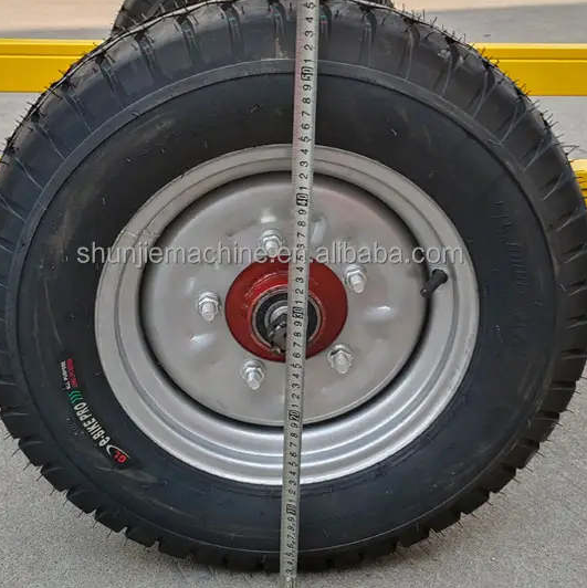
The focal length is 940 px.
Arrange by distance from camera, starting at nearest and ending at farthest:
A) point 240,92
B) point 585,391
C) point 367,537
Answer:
point 240,92 → point 367,537 → point 585,391

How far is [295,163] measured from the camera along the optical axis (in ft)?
4.82

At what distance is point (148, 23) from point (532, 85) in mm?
2007

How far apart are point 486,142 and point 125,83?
58 centimetres

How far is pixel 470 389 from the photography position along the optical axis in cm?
166

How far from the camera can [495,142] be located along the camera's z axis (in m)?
1.51

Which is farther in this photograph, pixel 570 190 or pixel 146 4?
pixel 146 4

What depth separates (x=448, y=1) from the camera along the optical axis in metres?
8.51

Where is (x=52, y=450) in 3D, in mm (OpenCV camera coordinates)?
(-416, 270, 1630)

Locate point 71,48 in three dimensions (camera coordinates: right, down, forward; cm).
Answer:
(-76, -84, 318)

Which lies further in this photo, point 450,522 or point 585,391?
point 585,391

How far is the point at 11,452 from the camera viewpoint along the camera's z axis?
2.16 m

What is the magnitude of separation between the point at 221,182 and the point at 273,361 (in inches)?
13.7

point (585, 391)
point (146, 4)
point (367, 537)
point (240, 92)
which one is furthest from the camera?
point (146, 4)

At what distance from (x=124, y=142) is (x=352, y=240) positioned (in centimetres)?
44

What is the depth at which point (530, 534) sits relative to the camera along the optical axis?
6.34 feet

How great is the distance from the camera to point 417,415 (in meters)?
1.72

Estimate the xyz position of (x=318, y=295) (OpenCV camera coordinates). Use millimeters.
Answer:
(45, 3, 1681)

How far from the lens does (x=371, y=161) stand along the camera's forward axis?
1.53 metres

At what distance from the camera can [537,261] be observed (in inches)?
61.4

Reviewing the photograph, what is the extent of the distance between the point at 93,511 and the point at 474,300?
2.54 ft

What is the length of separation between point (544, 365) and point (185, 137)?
718 millimetres

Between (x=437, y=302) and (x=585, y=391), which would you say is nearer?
(x=437, y=302)
